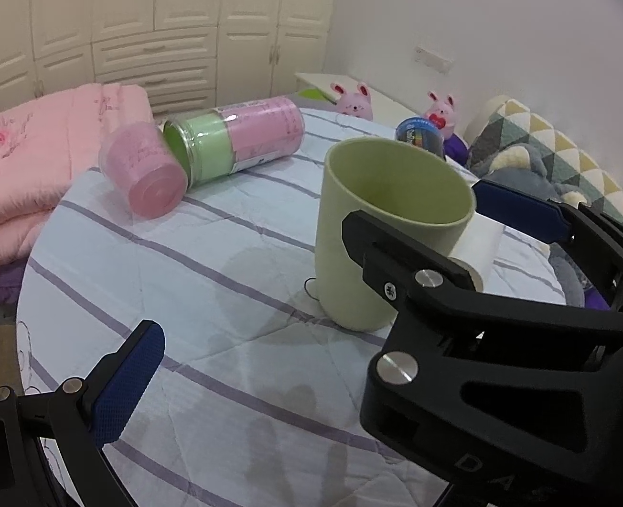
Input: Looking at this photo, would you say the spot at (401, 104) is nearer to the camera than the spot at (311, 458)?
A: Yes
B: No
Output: B
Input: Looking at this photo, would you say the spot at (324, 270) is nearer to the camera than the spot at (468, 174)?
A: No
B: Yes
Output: B
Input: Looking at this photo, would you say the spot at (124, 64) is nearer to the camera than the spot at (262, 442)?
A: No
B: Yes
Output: A
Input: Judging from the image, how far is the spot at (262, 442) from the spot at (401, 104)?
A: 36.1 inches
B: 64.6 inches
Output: B
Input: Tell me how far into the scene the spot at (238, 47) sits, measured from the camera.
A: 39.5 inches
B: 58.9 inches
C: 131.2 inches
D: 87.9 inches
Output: B
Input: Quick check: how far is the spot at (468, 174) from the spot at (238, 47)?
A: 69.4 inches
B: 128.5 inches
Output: A
